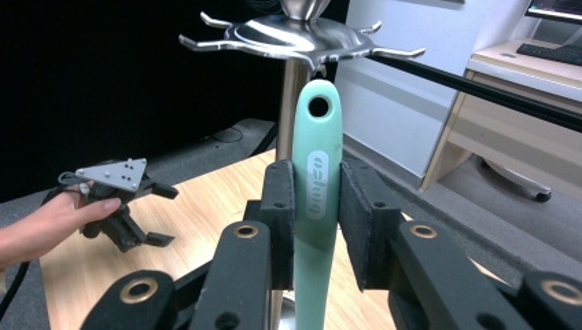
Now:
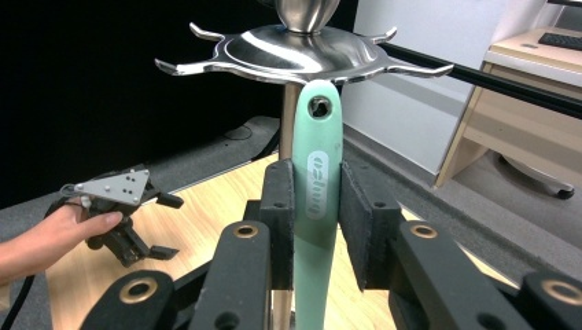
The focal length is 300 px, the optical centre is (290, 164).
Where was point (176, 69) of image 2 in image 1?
[197, 45]
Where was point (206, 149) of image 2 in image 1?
[197, 150]
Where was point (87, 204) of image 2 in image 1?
[85, 190]
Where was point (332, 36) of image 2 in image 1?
[327, 24]
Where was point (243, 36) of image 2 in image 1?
[248, 24]
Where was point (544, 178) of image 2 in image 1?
[524, 182]
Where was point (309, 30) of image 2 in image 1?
[307, 19]
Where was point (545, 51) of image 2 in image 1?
[522, 60]
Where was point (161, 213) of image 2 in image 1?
[156, 203]
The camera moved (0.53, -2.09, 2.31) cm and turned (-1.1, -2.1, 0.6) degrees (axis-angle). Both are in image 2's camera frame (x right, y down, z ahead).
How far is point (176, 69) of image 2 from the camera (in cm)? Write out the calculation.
Match in image 1: (197, 45)
Lens distortion: small
Without the rotation = (197, 45) rotated by (1.1, 2.1, -0.6) degrees = (207, 41)
Shift in x = 207 - 176 = 31 px
Pixels from centre = 207 - 290 = -83 px
Depth = (focal length × move right - pixels from centre × move ahead) / shift = (300 × 0.53 - (-83) × 2.31) / 31 = (159 - (-191.73)) / 31 = 350.73 / 31 = 11.3 cm
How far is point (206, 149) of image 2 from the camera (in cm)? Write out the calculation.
Match in image 1: (197, 150)
Lens distortion: small
Without the rotation = (197, 150) rotated by (1.1, 2.1, -0.6) degrees = (209, 145)
Shift in y = 145 - 149 = -4 px, too small to triangulate
Depth ≈ 178.5 cm
